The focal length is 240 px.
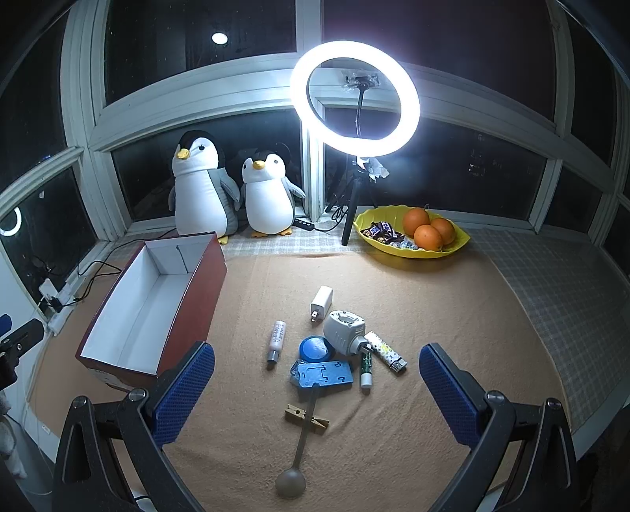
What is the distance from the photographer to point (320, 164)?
0.583 m

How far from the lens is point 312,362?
0.345 metres

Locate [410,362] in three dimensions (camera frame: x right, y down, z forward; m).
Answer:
(0.149, 0.142, 0.348)

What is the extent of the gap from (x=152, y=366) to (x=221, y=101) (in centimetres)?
58.6

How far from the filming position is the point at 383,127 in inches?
20.26

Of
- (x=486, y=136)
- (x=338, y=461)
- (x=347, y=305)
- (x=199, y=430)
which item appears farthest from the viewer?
(x=486, y=136)

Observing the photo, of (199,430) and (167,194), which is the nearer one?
(199,430)

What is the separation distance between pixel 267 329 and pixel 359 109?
460mm

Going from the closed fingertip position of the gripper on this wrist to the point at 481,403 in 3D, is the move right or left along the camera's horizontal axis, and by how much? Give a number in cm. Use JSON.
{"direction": "right", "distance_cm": 5.5}

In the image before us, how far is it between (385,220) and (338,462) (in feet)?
1.912

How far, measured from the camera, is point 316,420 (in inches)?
10.99

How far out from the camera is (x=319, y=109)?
0.479 m

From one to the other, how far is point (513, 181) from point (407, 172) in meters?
0.439

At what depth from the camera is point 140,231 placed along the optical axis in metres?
0.690

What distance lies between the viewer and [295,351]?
0.372m

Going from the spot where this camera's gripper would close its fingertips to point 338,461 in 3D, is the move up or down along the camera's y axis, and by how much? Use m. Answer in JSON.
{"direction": "down", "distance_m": 0.202}

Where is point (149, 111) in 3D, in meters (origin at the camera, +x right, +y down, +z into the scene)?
(-0.443, -0.430, 0.423)

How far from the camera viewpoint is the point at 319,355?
0.351m

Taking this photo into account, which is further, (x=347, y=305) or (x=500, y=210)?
(x=500, y=210)

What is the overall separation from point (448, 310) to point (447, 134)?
50.1 centimetres

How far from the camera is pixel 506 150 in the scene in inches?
21.23

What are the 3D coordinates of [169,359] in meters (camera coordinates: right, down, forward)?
(-0.187, 0.110, 0.254)

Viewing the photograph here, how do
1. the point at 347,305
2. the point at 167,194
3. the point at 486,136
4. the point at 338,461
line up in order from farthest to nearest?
the point at 167,194 → the point at 486,136 → the point at 347,305 → the point at 338,461

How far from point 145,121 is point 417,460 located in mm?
910

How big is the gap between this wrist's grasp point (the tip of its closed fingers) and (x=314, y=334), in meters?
0.275

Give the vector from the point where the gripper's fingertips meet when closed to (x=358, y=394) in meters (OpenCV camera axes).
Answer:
(0.059, 0.137, 0.186)

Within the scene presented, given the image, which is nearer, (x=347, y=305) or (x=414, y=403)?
(x=414, y=403)
